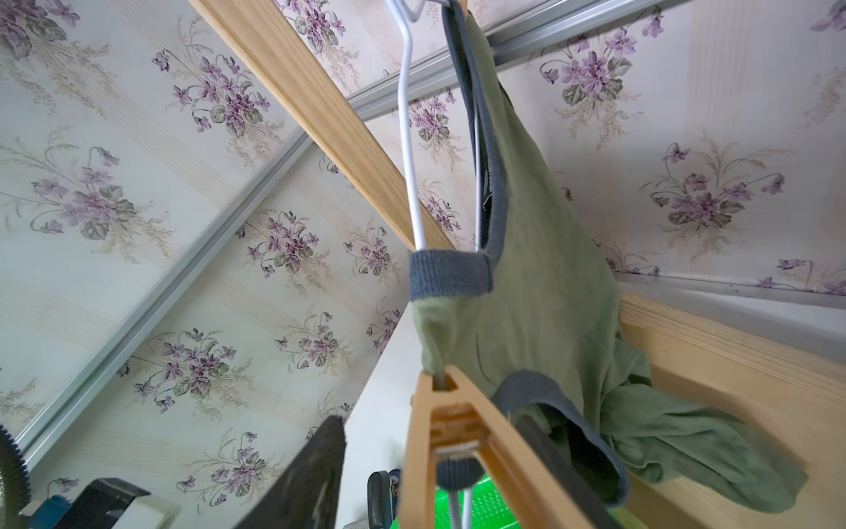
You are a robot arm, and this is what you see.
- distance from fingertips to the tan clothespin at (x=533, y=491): 4.5 centimeters
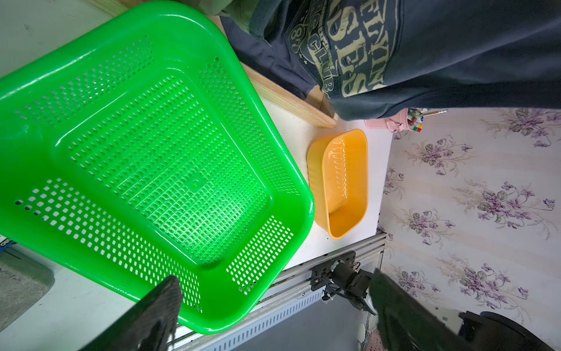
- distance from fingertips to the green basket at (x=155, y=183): 27.7 centimeters
